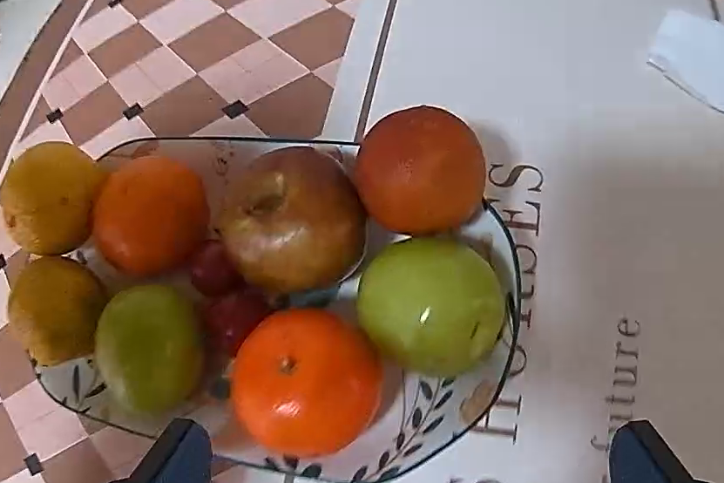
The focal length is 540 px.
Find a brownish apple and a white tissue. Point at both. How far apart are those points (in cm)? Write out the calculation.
Brownish apple: at (295, 218), depth ≈ 20.9 cm
White tissue: at (718, 57), depth ≈ 27.3 cm
Offset in the image plane ≈ 26.2 cm
Depth offset = 27.3 − 20.9 = 6.4 cm
Total distance = √(offset in the image plane² + depth offset²) = √(26.2² + 6.4²) = 27.0 cm
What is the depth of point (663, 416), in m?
0.228
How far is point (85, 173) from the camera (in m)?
0.239
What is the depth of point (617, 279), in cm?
25.1
